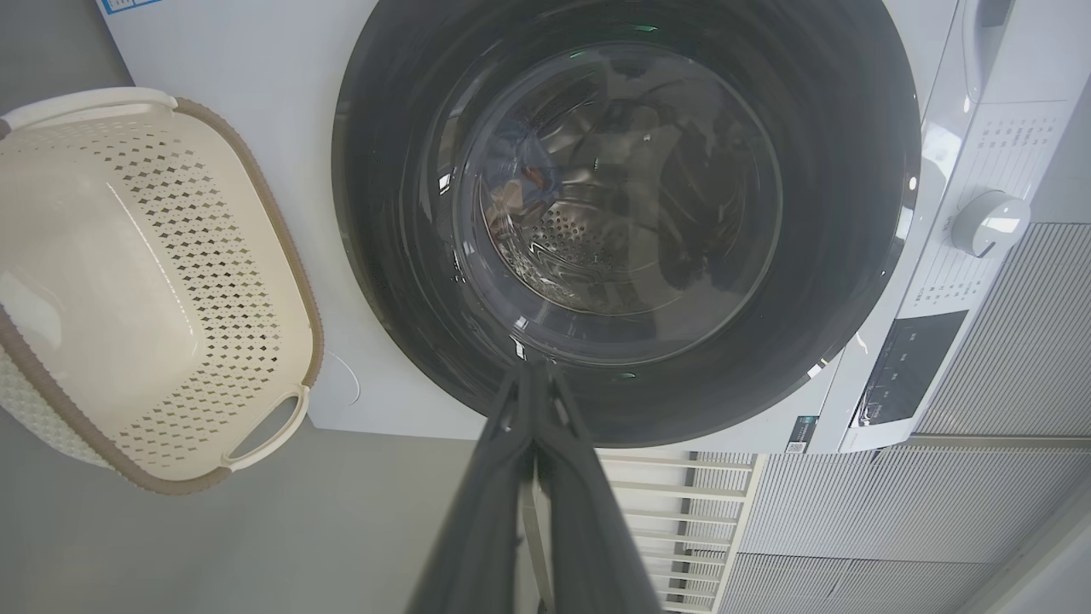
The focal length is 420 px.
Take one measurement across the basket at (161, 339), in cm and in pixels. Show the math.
Actual span: about 29.4 cm
Edges: (161, 92), (161, 491)
Span in the image = 491 - 92 = 399 px
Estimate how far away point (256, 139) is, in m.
0.378
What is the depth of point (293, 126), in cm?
36.6
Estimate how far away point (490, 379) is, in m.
0.427
